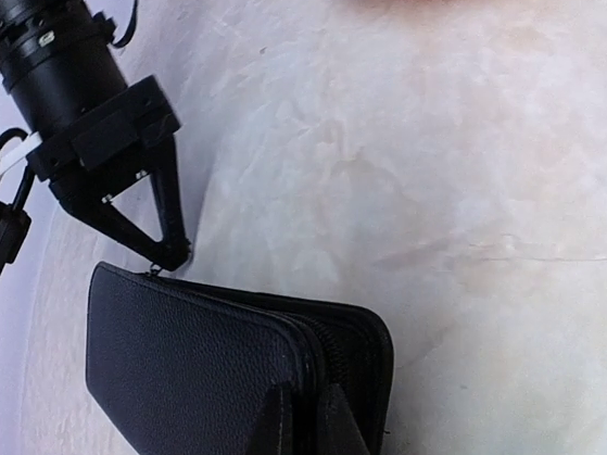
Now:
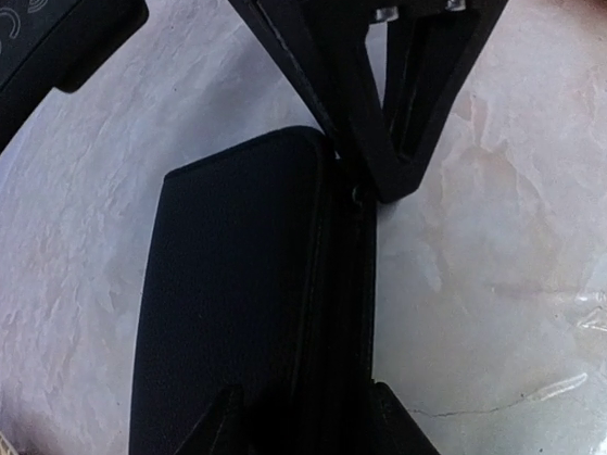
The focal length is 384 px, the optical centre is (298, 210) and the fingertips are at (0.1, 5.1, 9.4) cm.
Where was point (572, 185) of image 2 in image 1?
[421, 156]
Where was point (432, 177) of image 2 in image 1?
[314, 198]
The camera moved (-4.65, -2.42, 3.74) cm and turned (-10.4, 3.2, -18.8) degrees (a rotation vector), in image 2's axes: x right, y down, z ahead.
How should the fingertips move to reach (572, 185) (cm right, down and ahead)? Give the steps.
Match in image 1: (421, 156)
Lens distortion: too large to triangulate
Depth ≈ 11.2 cm
Right of the camera ≈ 9.7 cm
Down from the camera ≈ -0.9 cm
From the fingertips = (right, down, depth) - fingertips = (9.7, -0.9, 11.2) - (0.1, 5.1, 9.4) = (9.6, -6.0, 1.8) cm
Between the fingers? no
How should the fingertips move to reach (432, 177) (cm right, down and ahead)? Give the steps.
Match in image 1: (314, 198)
Lens distortion: small
Without the rotation = (314, 198) rotated by (10.4, -3.2, 18.8) degrees = (308, 131)
Disparity in x = 308 - 432 = -124 px
Pixels from centre = 308 - 298 = 10 px
Depth = (focal length · move right - pixels from centre · move ahead) / disparity = (384 · (-4.65) - 10 · 3.74) / (-124) = (-1785.6 - 37.4) / (-124) = -1823 / (-124) = 14.7 cm
Right of the camera ≈ 5.4 cm
Down from the camera ≈ -1.3 cm
From the fingertips = (right, down, depth) - fingertips = (5.4, -1.3, 14.7) - (0.1, 5.1, 9.4) = (5.3, -6.4, 5.3) cm
Between the fingers? no
